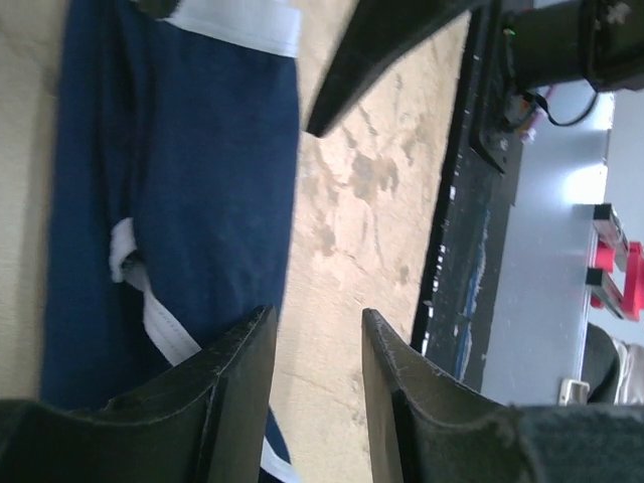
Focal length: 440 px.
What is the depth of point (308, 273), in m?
0.213
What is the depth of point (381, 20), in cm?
8.1
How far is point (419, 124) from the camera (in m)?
0.288
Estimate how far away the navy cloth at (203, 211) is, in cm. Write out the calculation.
Physical size ≈ 7.7 cm
Edges: (52, 201), (290, 217)
Size in pixels = √((290 − 52)² + (217 − 201)²) = 239 px
Distance = focal length × physical size ÷ size in pixels = 440 × 7.7 ÷ 239 = 14.2 cm
